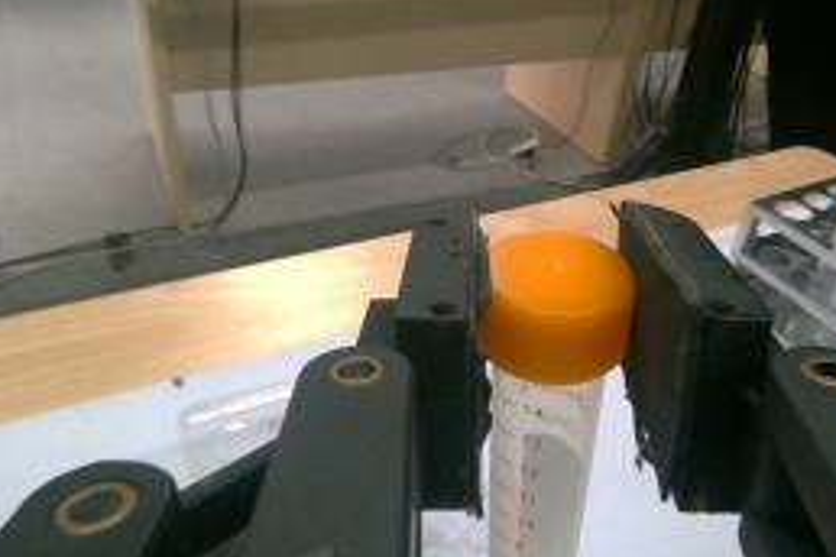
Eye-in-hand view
how wide the orange cap at (x=555, y=325) is? -> Around 1.9 cm.
What is the depth value of the orange cap at (x=555, y=325)? -> Around 8.8 cm.
